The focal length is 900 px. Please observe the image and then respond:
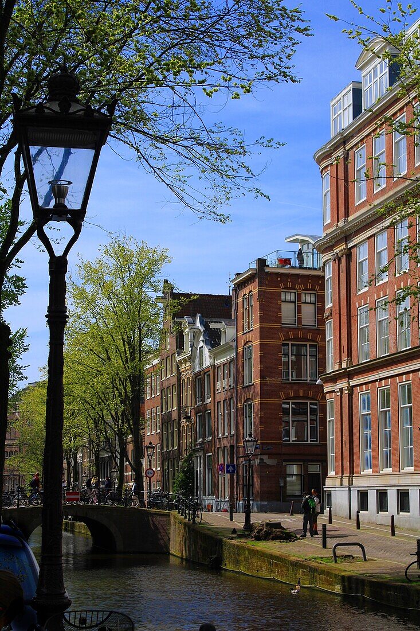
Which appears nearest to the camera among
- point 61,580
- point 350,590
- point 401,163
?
point 61,580

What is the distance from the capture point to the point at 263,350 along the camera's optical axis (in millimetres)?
53375

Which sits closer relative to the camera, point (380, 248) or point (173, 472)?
point (380, 248)

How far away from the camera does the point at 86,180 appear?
7.16 meters

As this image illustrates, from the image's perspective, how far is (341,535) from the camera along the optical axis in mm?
31594

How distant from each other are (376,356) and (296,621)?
19677 mm

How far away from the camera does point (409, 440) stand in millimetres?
34656

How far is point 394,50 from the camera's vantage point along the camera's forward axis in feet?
126

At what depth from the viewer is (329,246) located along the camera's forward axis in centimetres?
4284

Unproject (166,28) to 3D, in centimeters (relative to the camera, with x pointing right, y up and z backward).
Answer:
(-61, 401, -1253)

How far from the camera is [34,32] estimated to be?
40.5 feet

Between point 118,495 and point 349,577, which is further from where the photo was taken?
point 118,495

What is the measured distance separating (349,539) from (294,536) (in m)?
2.24

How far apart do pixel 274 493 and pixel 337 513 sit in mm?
10441

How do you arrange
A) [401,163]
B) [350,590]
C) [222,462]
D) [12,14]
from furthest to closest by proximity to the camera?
1. [222,462]
2. [401,163]
3. [350,590]
4. [12,14]

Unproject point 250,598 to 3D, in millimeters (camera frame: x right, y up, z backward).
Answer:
(1048, -7373, -23391)

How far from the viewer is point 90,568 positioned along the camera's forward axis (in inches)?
1497

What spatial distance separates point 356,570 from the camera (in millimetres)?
22281

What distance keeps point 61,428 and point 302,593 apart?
57.7 ft

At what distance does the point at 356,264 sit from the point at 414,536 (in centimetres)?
1341

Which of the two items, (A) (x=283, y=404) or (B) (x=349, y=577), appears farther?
(A) (x=283, y=404)

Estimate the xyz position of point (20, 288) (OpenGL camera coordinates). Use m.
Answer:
(-5.54, 0.78, -26.16)

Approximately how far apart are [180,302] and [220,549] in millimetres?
26280
